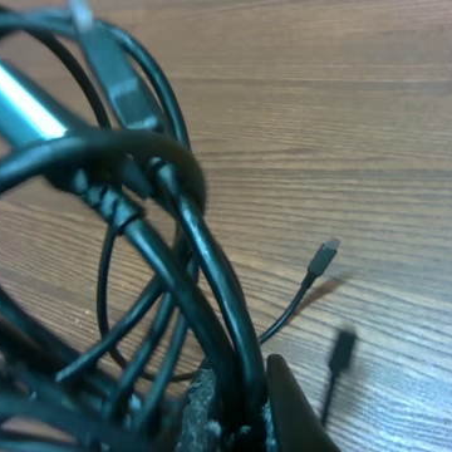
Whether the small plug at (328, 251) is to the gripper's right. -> yep
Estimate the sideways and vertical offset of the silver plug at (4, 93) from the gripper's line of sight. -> left 0.06 meters and up 0.06 meters
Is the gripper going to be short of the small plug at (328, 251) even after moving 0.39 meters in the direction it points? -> nope
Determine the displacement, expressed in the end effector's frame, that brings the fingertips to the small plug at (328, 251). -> right 0.05 meters, down 0.08 meters and forward 0.21 meters
